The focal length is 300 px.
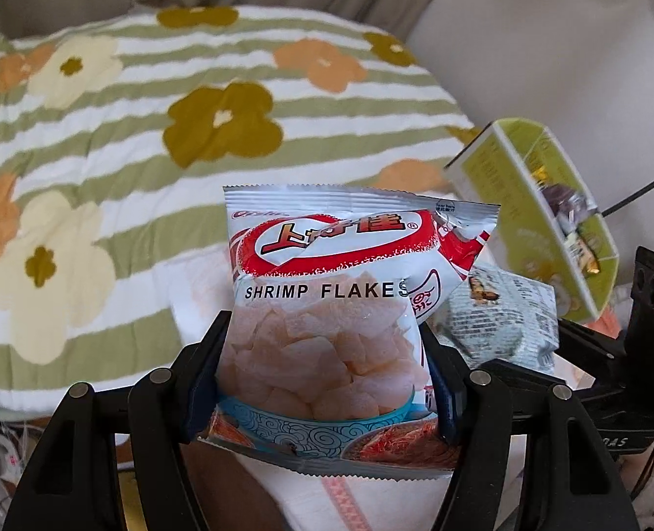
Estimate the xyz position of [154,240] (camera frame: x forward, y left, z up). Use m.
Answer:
(0.401, 0.259, 0.033)

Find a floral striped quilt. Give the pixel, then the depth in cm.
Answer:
[125, 136], 44.8 cm

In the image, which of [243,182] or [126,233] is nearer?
[126,233]

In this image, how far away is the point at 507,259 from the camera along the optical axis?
1.251 ft

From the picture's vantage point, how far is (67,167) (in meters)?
0.382

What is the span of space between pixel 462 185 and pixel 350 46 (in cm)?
76.5

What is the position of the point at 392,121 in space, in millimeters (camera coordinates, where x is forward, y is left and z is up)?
(756, -183, 395)

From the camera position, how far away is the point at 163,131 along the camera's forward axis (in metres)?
0.481

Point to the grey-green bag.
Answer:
(503, 318)

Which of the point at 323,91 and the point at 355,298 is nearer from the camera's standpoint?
the point at 355,298

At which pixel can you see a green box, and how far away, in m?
[533, 205], 0.315 m

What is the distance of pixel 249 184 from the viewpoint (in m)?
0.511

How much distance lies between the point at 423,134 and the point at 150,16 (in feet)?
3.028

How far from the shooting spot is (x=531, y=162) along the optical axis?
19.23 inches

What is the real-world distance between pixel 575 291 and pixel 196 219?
21.70 inches

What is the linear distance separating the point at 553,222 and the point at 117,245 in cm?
59.9

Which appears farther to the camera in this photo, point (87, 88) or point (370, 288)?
point (87, 88)

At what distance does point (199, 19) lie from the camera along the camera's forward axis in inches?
24.97

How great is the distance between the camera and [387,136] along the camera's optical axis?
2.366 ft

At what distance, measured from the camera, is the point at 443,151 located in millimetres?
742
